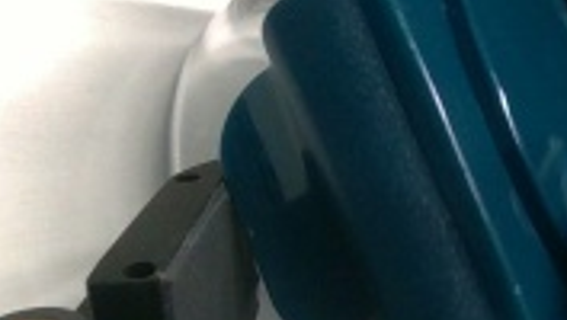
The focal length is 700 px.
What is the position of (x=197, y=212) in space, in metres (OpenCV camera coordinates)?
(-0.012, 0.008, 0.101)

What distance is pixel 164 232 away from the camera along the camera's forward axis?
95 mm

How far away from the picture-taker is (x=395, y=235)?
4.31 inches

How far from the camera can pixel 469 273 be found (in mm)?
107

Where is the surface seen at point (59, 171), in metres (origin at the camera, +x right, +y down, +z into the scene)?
(-0.110, 0.007, 0.371)

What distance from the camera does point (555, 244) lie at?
0.119m

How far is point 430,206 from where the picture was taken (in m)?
0.109

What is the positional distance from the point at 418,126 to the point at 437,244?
19mm

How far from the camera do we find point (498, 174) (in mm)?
117

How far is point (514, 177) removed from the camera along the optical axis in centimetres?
12.1

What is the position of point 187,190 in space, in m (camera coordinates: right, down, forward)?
(-0.015, 0.005, 0.113)

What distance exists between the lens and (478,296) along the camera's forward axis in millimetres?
106

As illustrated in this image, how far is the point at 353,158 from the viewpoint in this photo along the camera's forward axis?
4.39 inches
